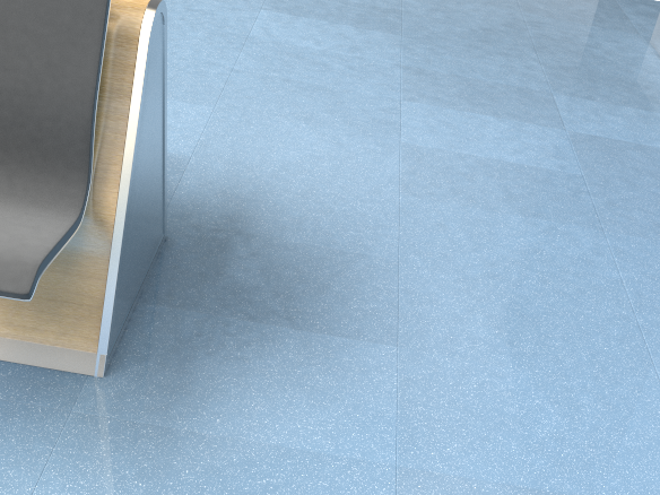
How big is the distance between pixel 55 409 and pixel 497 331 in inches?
49.2

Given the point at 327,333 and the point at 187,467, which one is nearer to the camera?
the point at 187,467

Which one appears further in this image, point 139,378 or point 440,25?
point 440,25

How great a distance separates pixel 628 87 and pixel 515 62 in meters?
0.59

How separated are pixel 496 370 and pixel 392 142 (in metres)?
1.51

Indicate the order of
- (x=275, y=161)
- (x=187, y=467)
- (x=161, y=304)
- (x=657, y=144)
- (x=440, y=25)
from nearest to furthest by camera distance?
(x=187, y=467) < (x=161, y=304) < (x=275, y=161) < (x=657, y=144) < (x=440, y=25)

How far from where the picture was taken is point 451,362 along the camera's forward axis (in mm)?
2649

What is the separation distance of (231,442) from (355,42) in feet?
10.5

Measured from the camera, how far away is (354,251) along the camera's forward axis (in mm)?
3108

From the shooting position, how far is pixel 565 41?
575cm

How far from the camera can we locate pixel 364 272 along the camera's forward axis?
9.84 feet

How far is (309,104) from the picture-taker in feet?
13.7

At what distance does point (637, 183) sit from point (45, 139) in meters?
2.57

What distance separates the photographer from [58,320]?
91.8 inches

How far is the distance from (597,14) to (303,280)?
14.1 feet

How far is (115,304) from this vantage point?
7.81ft

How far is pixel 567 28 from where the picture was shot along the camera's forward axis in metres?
6.01

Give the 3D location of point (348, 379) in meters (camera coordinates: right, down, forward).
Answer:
(0.05, 0.33, 2.50)

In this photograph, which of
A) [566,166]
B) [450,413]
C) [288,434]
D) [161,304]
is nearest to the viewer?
[288,434]

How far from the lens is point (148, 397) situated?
2.31m

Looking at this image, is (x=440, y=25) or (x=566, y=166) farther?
(x=440, y=25)

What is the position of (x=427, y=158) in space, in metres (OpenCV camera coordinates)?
(0.38, -0.34, 3.87)

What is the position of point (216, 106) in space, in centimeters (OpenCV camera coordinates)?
(-44, -55, 398)
